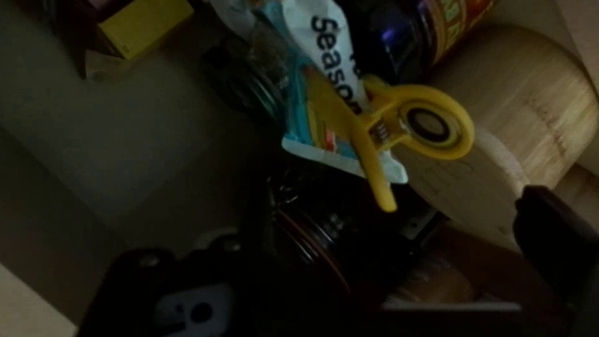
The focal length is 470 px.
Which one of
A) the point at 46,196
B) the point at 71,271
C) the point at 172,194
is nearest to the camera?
the point at 71,271

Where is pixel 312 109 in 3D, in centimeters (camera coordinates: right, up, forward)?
(0.6, 2.7, 21.2)

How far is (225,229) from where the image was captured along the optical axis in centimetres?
44.2

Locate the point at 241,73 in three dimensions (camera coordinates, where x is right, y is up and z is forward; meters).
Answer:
(-0.032, 0.053, 0.259)

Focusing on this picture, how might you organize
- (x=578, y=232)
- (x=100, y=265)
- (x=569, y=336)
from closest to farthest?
(x=569, y=336), (x=578, y=232), (x=100, y=265)

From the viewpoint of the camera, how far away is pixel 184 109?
16.63 inches

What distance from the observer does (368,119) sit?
0.171 m

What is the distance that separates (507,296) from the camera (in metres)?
0.309

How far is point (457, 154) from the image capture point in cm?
16.4

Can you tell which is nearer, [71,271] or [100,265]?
[71,271]

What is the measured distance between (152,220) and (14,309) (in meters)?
0.282

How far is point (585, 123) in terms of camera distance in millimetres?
224

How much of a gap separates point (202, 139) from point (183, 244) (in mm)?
96

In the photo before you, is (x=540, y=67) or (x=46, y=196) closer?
(x=540, y=67)

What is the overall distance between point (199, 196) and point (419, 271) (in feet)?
0.678

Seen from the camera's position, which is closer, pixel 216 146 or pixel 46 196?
pixel 46 196

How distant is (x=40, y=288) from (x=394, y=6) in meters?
0.156

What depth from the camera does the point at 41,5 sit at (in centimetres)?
36.9

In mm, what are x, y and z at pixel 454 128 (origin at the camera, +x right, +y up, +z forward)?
(53, 14, 159)

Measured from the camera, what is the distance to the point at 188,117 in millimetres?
424

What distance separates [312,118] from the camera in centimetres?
21.6

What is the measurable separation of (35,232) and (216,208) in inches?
9.66

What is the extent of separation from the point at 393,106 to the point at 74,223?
0.211m
